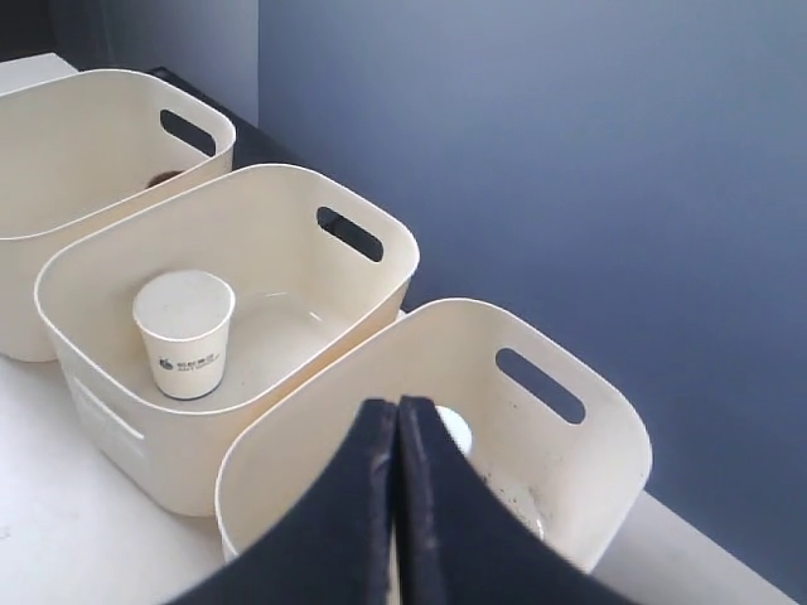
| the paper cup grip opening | 6 cm |
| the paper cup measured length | 10 cm |
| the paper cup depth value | 48 cm |
